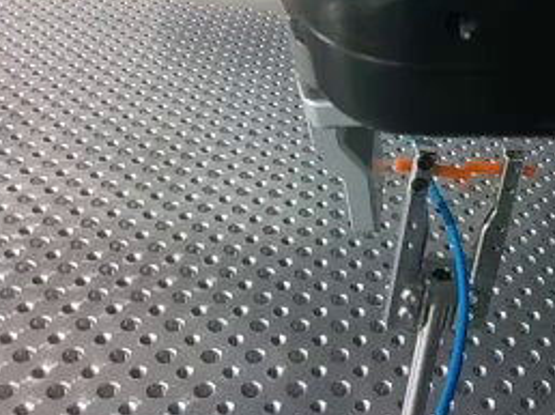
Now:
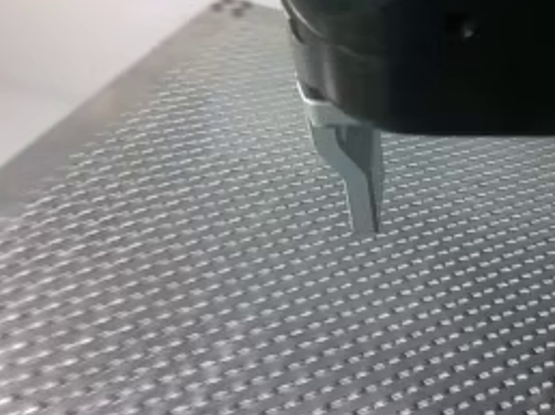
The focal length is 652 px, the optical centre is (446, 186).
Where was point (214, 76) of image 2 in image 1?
out of view
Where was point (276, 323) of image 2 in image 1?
out of view
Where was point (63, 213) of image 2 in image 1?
out of view
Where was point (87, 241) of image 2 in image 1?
out of view
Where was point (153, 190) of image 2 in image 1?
out of view
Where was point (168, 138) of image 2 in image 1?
out of view
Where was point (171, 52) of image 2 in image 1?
out of view
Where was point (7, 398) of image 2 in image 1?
out of view
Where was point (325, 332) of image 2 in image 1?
out of view
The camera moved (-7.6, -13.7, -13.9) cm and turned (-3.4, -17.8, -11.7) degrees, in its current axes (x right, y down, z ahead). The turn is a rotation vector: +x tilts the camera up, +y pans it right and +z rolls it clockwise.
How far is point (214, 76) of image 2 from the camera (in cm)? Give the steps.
Match in image 1: out of view, so can't triangulate
Depth ≈ 78.3 cm
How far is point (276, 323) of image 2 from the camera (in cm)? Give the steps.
Match in image 1: out of view, so can't triangulate
Depth ≈ 52.1 cm
